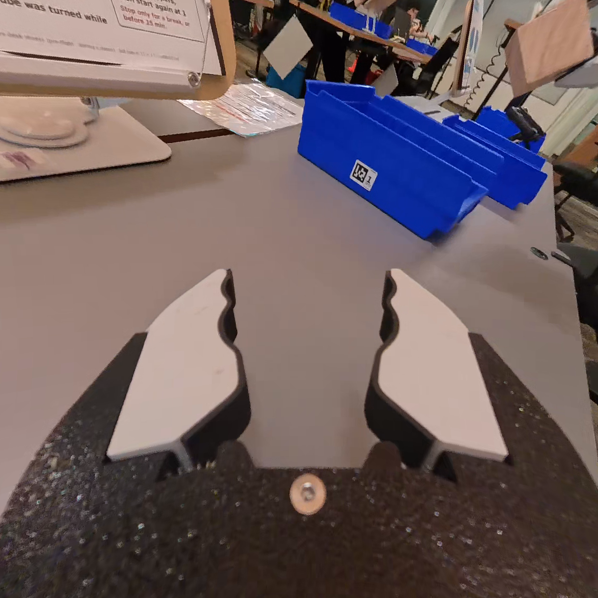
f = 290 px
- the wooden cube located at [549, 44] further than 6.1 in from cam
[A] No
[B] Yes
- B
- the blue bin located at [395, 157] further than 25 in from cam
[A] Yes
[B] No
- B
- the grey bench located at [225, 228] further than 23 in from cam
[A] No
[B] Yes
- A
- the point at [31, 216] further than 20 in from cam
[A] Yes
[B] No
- B
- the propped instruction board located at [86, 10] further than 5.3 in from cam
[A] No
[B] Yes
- B
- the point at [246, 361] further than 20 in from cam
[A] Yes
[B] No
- B
